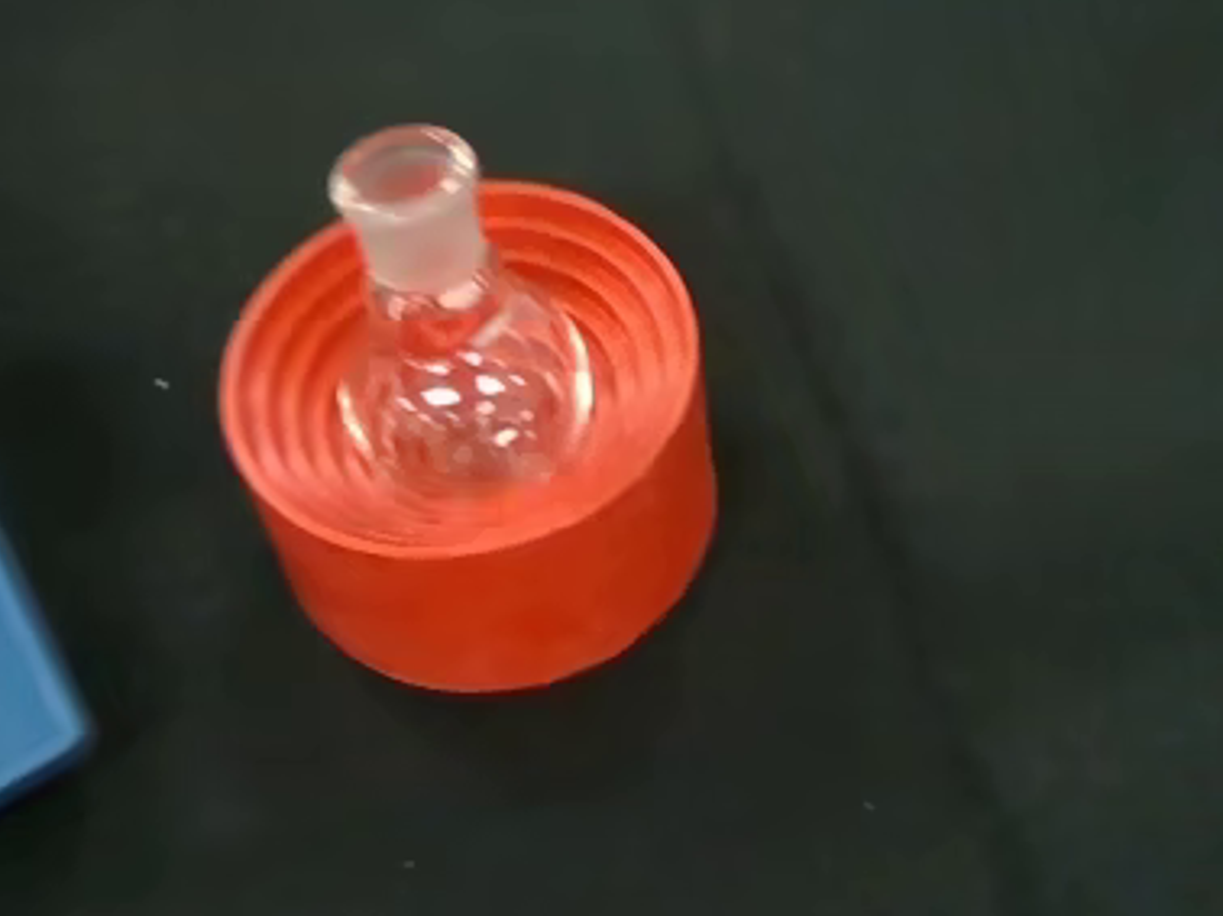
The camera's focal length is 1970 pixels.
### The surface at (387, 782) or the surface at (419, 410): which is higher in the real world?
surface at (419, 410)

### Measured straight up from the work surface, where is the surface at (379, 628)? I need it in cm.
2.1

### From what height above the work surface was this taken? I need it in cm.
36.0

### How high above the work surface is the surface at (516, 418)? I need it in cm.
4.2

